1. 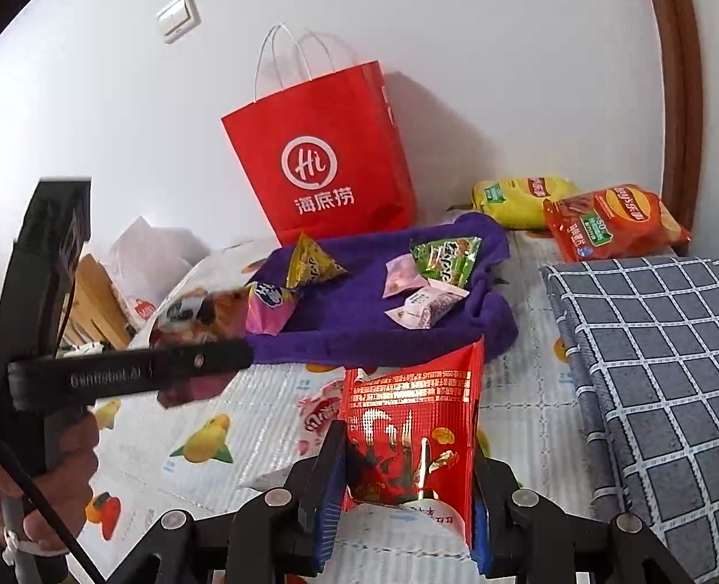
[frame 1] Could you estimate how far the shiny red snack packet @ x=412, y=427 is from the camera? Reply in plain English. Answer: Around 9.2 centimetres.
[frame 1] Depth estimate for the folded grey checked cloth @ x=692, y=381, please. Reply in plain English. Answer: It's about 16.9 centimetres away.
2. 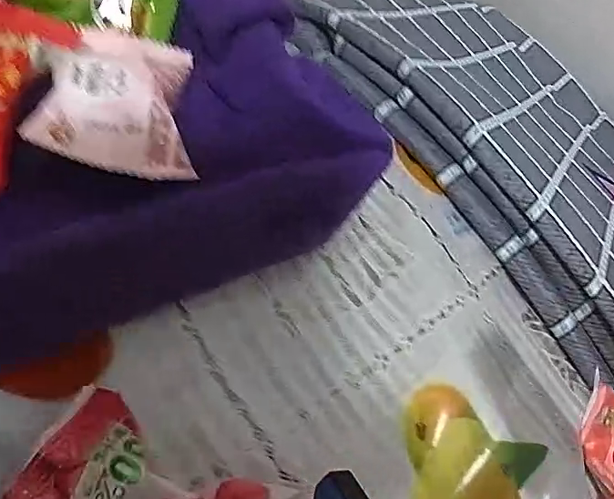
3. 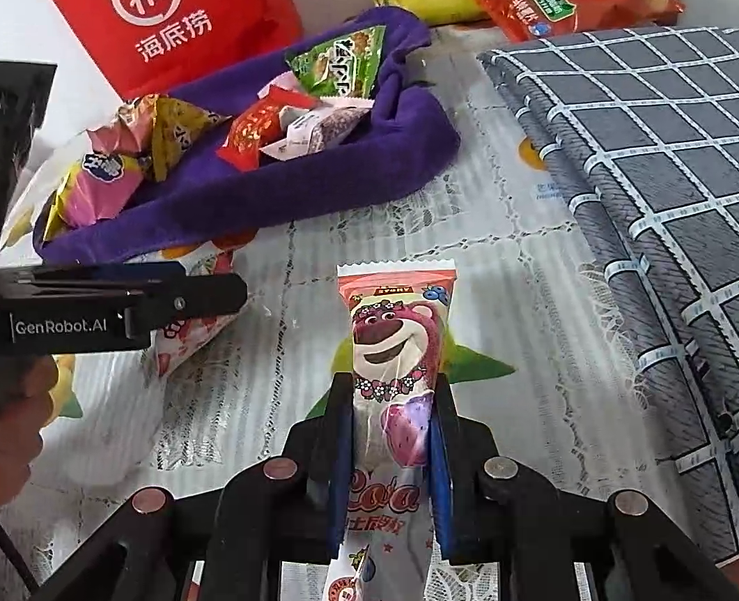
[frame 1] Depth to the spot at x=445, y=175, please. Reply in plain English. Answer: The spot at x=445, y=175 sits about 57.2 centimetres away.
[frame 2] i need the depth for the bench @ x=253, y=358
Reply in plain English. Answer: I'd say 16.2 centimetres.
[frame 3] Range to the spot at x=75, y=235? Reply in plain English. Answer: Close to 27.3 centimetres.
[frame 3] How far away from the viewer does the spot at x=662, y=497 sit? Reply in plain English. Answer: Approximately 11.6 centimetres.
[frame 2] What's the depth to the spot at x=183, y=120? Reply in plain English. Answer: Depth: 20.1 centimetres.
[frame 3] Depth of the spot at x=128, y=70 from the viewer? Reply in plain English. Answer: Roughly 39.0 centimetres.
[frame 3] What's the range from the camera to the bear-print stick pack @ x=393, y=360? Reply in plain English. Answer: The bear-print stick pack @ x=393, y=360 sits about 11.0 centimetres away.
